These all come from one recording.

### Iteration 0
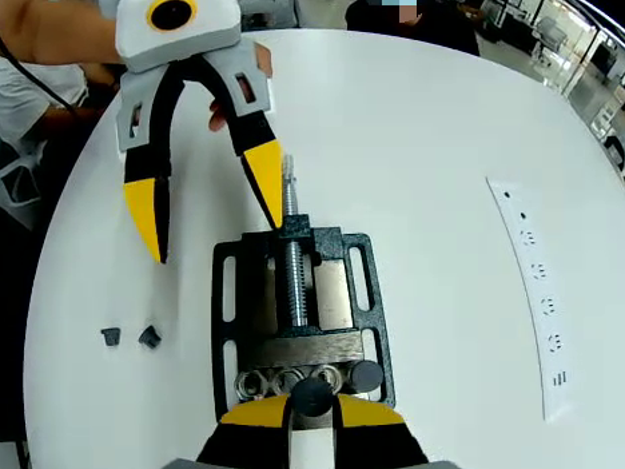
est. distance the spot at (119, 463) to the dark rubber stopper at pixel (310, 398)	0.212m
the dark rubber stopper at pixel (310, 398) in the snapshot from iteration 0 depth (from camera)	0.106m
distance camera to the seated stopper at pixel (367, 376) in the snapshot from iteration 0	0.142m

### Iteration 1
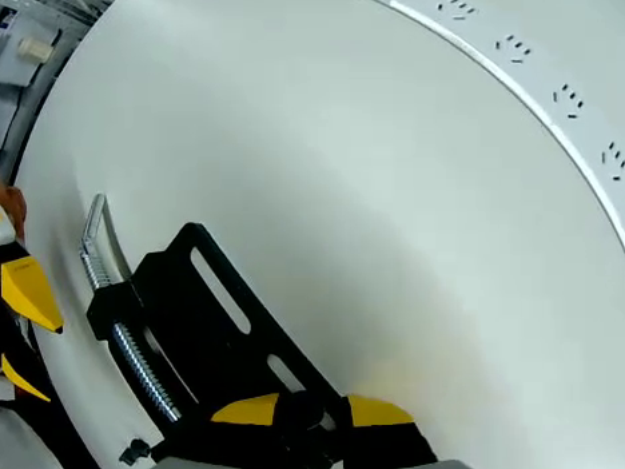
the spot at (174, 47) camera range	0.181m

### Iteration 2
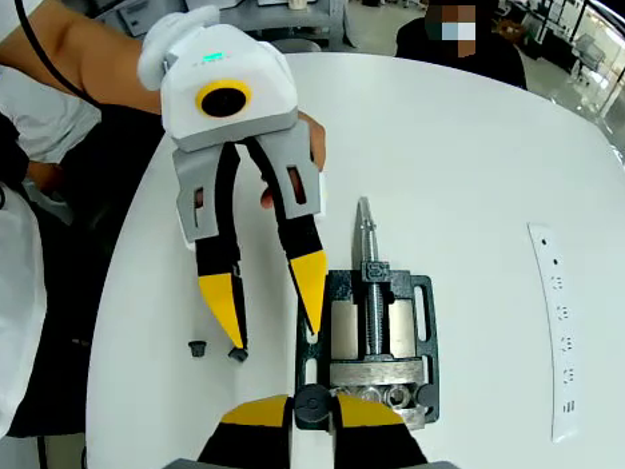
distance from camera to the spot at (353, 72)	0.494m
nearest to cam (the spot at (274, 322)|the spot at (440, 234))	the spot at (274, 322)
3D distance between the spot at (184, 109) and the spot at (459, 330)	0.300m
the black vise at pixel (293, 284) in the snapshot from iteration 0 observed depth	0.192m

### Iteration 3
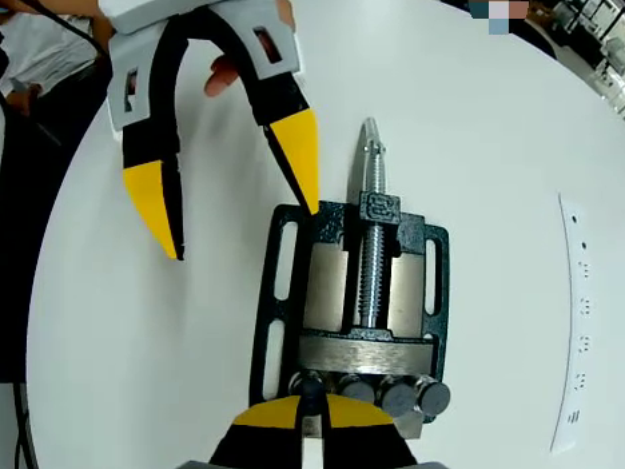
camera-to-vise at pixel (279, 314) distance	0.186m
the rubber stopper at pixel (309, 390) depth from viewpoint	0.114m

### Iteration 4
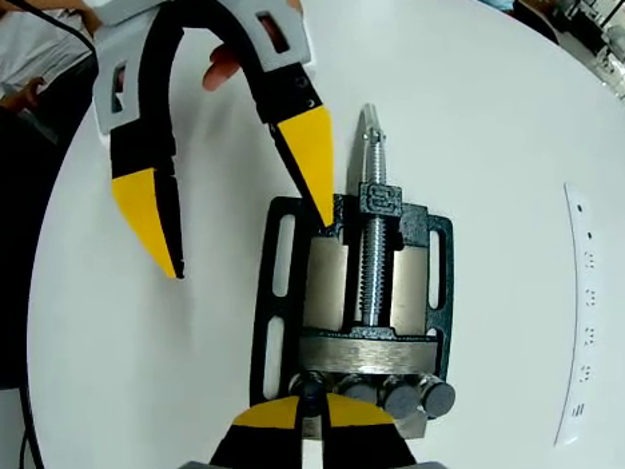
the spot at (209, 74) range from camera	0.139m
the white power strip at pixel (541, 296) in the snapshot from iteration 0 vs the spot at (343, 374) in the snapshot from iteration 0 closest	the spot at (343, 374) in the snapshot from iteration 0
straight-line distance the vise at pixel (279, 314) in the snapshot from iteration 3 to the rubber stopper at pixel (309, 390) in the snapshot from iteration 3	0.076m
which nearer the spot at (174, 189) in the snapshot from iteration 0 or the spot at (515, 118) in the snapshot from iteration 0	the spot at (174, 189) in the snapshot from iteration 0
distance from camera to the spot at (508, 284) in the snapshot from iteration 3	0.203m
